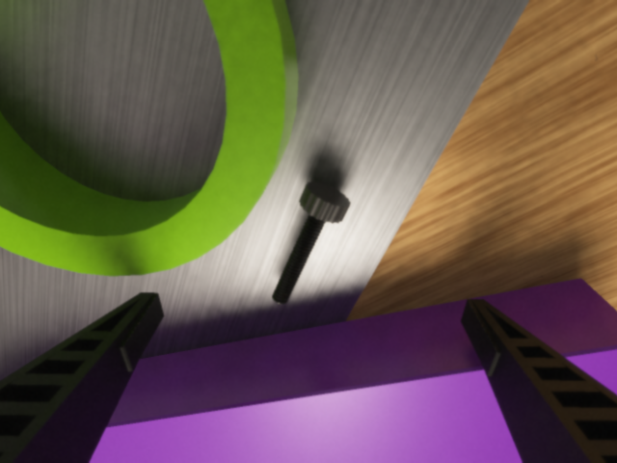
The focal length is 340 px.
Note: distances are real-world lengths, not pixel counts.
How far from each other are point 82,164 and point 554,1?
138mm

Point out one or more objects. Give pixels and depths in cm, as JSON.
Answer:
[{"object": "bolt", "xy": [323, 208], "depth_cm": 9.4}]

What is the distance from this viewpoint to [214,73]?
0.09 metres

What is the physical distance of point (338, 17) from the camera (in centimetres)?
8.5

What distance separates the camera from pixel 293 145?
101 millimetres

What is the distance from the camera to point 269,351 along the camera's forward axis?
0.417 feet

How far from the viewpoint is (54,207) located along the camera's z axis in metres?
0.10

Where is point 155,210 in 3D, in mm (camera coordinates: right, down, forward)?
(-45, -6, 104)

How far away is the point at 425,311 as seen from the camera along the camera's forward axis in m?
0.12

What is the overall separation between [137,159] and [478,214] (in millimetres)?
108

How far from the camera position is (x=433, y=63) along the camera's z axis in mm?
88

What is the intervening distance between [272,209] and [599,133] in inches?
3.86

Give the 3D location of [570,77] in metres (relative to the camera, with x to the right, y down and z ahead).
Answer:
(0.070, -0.041, 0.086)

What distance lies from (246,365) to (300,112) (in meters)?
0.09

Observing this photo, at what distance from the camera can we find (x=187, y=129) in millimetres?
102
